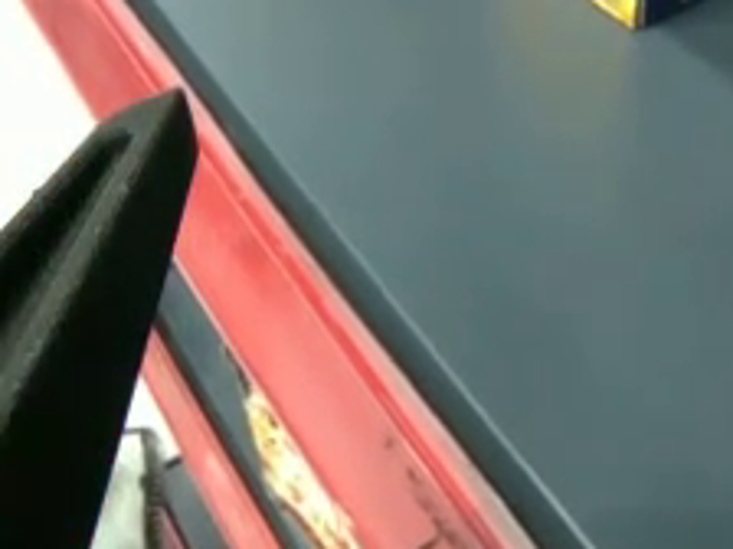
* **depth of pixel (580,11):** 13.0 inches
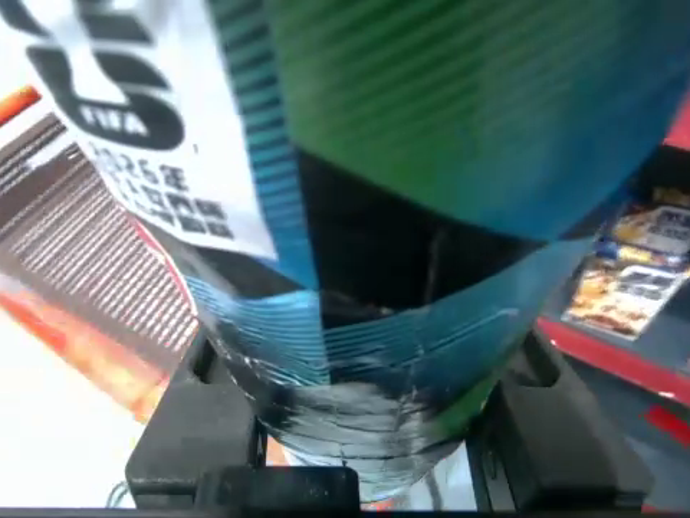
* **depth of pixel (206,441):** 3.0 inches
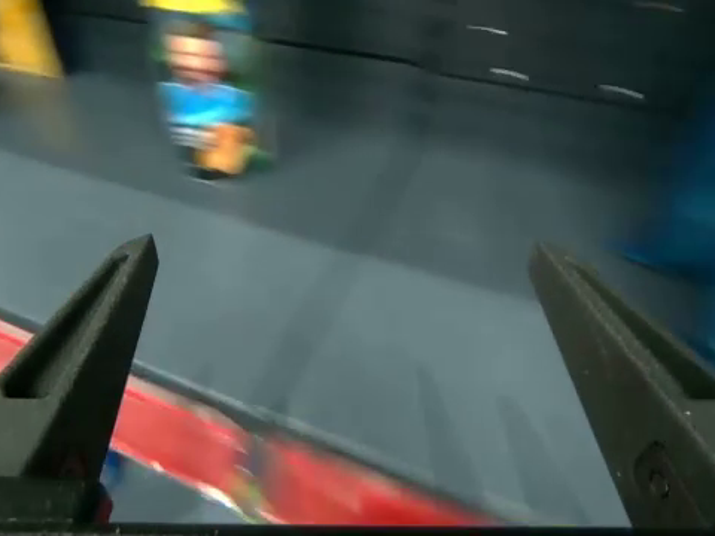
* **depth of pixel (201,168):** 13.5 inches
